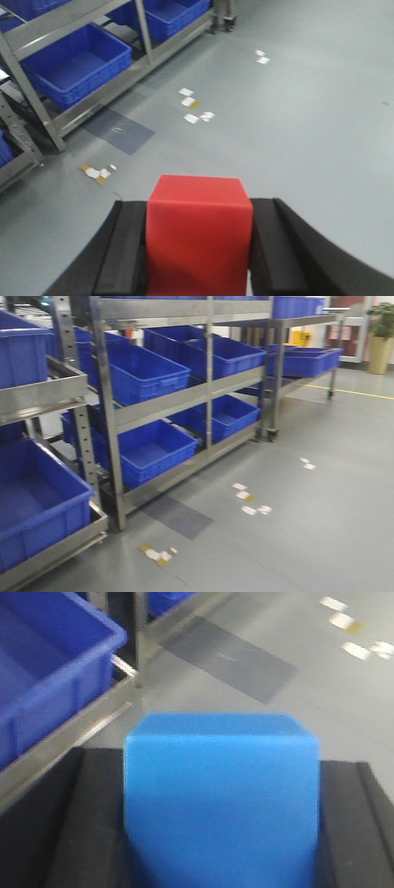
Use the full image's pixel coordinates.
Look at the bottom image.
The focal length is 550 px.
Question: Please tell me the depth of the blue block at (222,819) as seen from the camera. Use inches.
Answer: I'd say 5 inches.

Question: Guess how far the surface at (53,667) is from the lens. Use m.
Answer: Looks like 1.17 meters.

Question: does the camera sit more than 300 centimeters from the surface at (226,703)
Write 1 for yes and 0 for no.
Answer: 0

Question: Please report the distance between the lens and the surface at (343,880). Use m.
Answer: 0.09 meters.

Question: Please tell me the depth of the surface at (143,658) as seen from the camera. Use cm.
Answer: Its depth is about 136 centimeters.

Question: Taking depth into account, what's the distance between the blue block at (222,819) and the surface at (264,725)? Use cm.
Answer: 3 centimeters or so.

